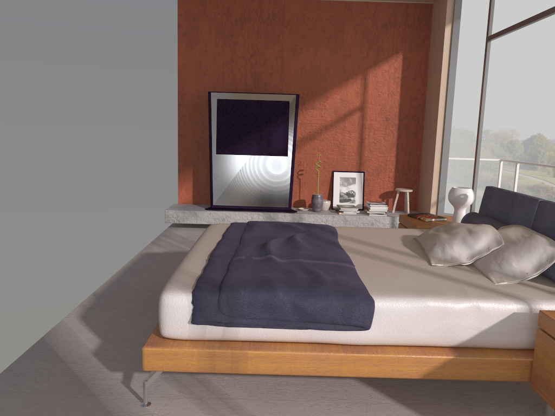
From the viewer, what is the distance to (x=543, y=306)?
7.75ft

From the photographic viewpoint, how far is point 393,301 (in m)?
2.37

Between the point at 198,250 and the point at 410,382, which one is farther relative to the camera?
the point at 198,250

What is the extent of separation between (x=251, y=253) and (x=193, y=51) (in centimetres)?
454

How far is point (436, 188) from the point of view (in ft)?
20.9

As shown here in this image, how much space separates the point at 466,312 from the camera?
2.36 m

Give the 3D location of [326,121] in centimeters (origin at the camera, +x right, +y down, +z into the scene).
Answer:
(69, -122, 681)

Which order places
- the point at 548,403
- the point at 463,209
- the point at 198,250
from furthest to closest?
the point at 463,209
the point at 198,250
the point at 548,403

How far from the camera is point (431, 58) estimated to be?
6.58m

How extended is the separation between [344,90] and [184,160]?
2492mm

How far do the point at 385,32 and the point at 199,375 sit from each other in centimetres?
552

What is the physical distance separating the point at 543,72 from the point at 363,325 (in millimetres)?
21799

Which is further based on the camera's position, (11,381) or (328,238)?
(328,238)

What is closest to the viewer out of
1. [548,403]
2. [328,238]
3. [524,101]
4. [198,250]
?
[548,403]

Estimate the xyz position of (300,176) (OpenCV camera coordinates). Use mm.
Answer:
(332, -450, 6934)

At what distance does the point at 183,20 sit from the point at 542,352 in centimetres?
600

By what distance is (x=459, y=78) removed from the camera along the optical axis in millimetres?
22416

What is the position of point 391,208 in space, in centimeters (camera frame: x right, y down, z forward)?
(166, 1, 701)

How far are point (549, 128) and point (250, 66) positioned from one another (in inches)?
712

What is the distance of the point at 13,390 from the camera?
8.11 feet

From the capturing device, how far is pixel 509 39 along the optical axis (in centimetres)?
2091

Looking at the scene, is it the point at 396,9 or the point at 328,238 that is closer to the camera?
the point at 328,238

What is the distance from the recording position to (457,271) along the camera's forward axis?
2841 millimetres
